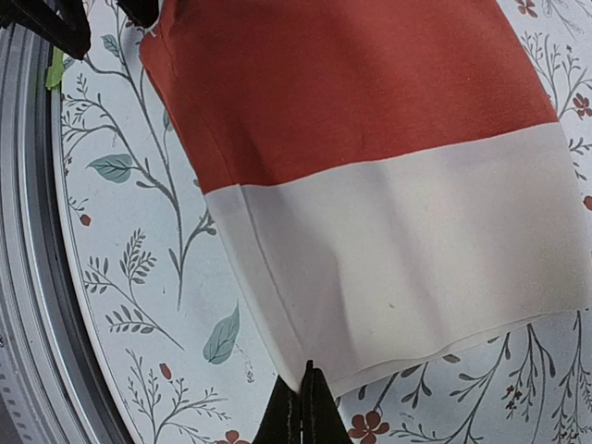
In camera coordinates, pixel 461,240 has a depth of 10.9 cm.
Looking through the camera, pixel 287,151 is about 12.2 cm away.
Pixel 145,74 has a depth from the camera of 13.9 cm.
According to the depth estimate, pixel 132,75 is 14.0 cm from the camera.
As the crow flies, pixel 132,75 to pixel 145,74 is 1.0 cm.
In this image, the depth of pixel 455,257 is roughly 10.9 cm.
